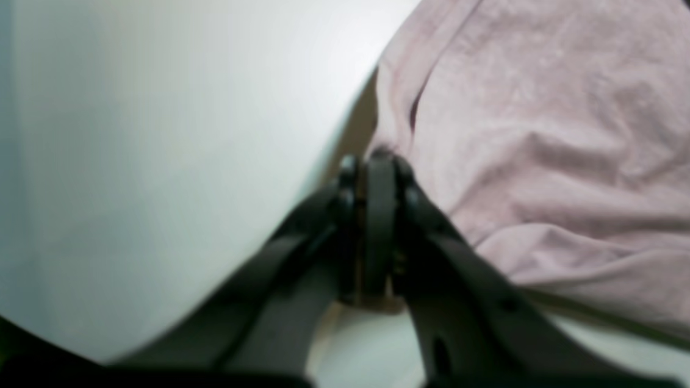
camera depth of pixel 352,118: 18.7 cm
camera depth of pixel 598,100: 19.0 cm
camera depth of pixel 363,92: 19.0 cm
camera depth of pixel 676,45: 20.1 cm
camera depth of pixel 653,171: 19.3 cm
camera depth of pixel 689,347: 19.7 cm
